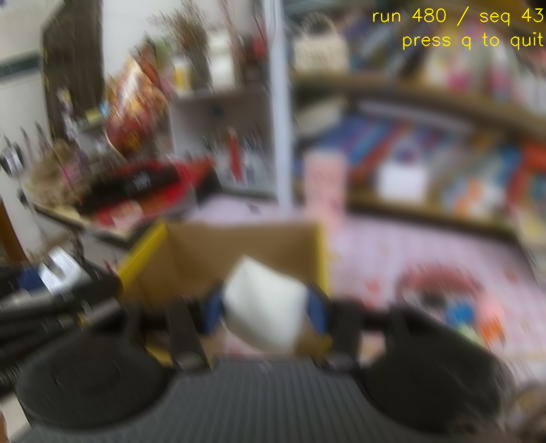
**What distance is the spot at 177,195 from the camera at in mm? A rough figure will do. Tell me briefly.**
I'd estimate 629 mm.

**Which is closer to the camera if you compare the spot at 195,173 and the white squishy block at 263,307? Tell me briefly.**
The white squishy block at 263,307 is nearer the lens.

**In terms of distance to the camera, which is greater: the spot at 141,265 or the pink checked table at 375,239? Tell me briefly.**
The pink checked table at 375,239 is farther.

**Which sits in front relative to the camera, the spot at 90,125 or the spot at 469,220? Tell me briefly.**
It looks like the spot at 469,220 is nearer.

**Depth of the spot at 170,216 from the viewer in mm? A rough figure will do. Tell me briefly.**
Approximately 573 mm.

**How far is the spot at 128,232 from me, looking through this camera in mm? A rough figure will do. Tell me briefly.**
It's roughly 545 mm from the lens.

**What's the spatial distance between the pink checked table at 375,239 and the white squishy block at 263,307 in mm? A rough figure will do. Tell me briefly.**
About 434 mm, straight-line.

